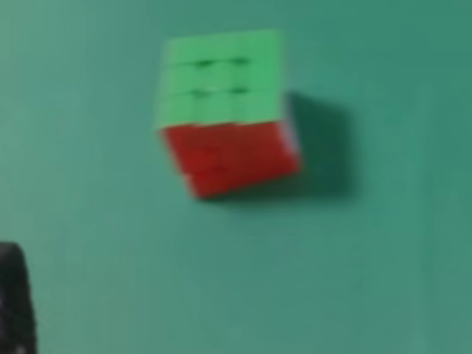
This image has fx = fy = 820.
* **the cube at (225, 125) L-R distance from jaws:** 3.7 centimetres to the left
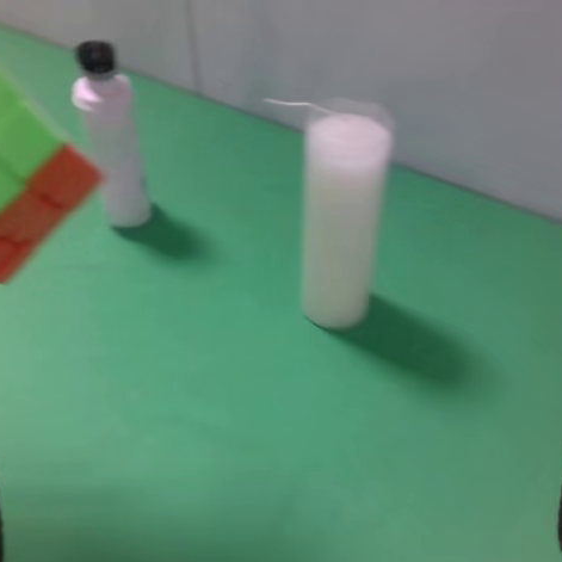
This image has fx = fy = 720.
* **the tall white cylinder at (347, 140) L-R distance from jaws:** 5.5 centimetres to the right
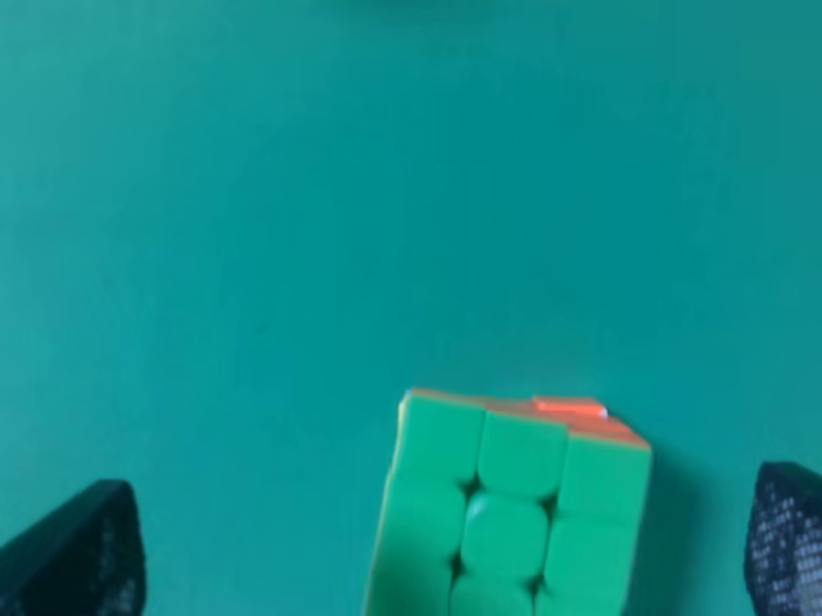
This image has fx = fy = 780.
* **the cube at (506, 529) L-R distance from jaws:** 1.9 centimetres to the right
